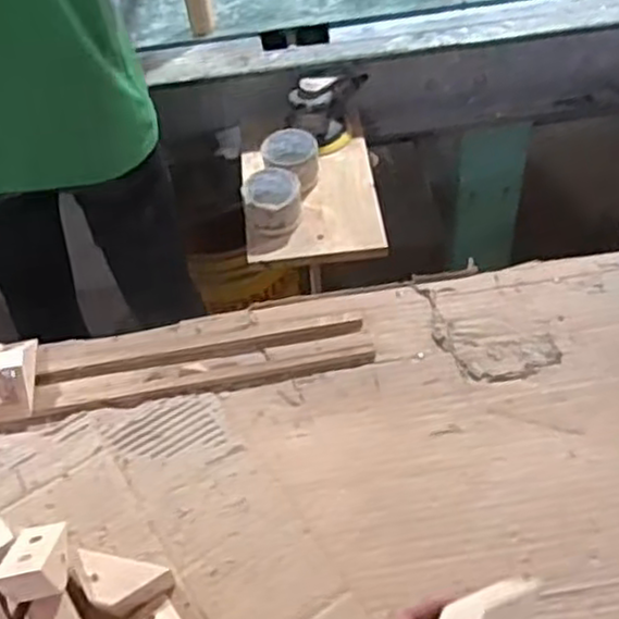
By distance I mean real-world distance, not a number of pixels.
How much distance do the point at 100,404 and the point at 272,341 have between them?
16.9cm

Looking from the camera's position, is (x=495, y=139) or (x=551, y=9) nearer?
(x=551, y=9)

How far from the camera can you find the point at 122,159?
0.97 meters

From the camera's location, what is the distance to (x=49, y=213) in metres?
1.13

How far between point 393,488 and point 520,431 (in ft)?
0.39

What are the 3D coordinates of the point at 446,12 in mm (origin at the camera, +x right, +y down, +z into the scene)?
(216, -470, 1223)

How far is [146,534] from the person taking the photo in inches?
24.94

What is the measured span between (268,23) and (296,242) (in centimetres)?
40.4

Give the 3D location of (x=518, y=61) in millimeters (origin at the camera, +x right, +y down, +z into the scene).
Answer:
(335, -399, 1251)

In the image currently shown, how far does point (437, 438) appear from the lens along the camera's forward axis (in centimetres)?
67.6

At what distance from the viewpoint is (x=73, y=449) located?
0.69m

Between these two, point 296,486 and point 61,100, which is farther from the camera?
point 61,100

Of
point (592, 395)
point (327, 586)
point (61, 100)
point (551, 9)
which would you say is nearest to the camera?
point (327, 586)

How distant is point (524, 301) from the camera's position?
0.76 m

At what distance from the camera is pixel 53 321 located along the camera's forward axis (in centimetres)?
128.8

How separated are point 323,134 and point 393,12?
0.773 ft

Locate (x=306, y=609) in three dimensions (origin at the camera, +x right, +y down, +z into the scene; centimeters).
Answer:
(-0.3, 22.8, 60.0)

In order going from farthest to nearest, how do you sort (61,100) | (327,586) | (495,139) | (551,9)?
1. (495,139)
2. (551,9)
3. (61,100)
4. (327,586)

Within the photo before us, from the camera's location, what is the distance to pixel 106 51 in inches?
34.83

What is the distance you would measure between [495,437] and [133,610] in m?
0.33

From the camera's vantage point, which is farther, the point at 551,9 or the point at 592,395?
the point at 551,9

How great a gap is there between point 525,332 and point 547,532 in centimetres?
18.9

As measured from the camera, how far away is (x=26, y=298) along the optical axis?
1.25m
